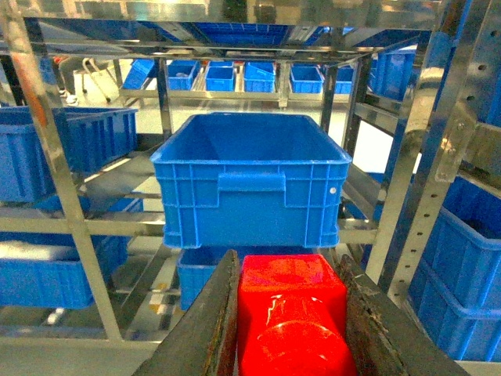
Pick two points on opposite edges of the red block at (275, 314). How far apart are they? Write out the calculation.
True size ≈ 2.9 cm
Endpoints: (238, 314), (345, 314)
Size in pixels = 345 - 238 = 107 px
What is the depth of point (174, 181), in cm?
49.9
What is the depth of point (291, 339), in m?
0.07
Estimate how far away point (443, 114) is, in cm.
58.9
